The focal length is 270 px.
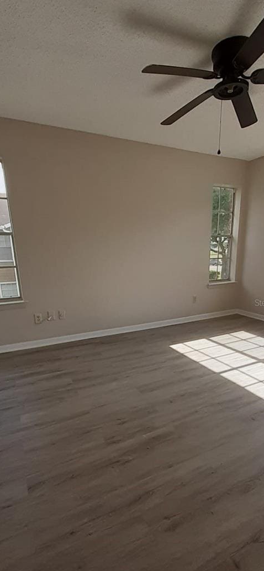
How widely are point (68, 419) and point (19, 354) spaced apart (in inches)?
62.6

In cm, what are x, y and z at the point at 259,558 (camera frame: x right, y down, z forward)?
(56, 119, 111)

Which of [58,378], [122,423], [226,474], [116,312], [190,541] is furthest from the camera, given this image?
[116,312]

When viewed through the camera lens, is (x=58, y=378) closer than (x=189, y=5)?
No

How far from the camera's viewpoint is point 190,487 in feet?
4.82

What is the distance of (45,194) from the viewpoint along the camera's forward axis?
3473 millimetres

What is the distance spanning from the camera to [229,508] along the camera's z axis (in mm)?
1338

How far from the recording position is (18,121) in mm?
3252

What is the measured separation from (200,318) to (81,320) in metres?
2.12

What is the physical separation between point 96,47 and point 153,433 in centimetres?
276

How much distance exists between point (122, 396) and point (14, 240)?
225 centimetres

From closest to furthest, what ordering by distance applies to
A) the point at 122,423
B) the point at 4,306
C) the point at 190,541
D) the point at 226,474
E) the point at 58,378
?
the point at 190,541 → the point at 226,474 → the point at 122,423 → the point at 58,378 → the point at 4,306

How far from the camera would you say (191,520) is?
1.29m

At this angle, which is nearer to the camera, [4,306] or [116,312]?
[4,306]

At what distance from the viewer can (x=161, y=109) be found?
293 cm

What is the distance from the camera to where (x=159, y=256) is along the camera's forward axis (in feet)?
14.1

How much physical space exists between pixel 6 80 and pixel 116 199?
1.74m

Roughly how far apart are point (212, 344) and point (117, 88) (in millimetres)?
2975

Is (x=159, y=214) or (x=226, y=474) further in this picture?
(x=159, y=214)

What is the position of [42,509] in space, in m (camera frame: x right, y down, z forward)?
(-0.47, 1.17, 1.37)

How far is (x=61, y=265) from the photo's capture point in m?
3.66

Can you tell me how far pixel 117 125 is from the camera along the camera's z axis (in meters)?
3.36

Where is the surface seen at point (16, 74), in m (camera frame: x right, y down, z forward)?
(-0.93, -1.69, 2.36)
